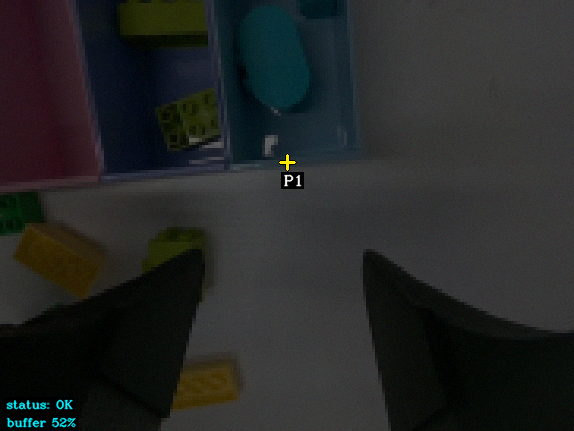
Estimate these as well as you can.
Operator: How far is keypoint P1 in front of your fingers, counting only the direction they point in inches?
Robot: 2.4 inches.
